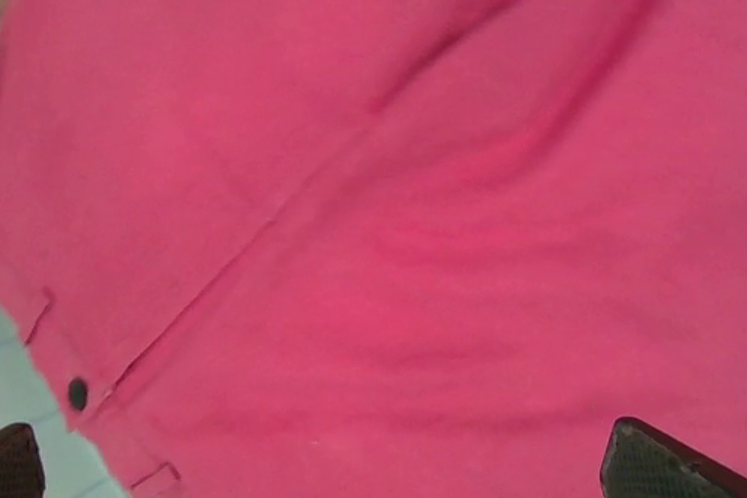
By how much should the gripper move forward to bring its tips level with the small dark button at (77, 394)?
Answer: approximately 24.4 cm
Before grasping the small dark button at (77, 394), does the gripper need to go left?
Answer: yep
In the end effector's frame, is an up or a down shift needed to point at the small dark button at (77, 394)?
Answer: down
